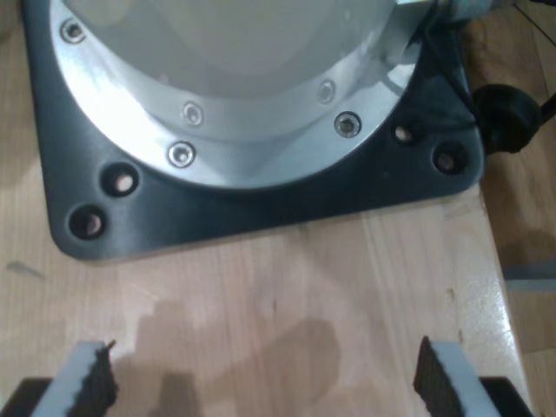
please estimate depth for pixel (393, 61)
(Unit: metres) 0.128 metres
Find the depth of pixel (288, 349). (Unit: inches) 6.9 inches
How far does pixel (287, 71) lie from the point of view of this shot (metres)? 0.095 metres
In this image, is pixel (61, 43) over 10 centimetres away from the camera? Yes
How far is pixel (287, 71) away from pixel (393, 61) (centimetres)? 4.4 centimetres
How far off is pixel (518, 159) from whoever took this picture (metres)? 0.928 metres
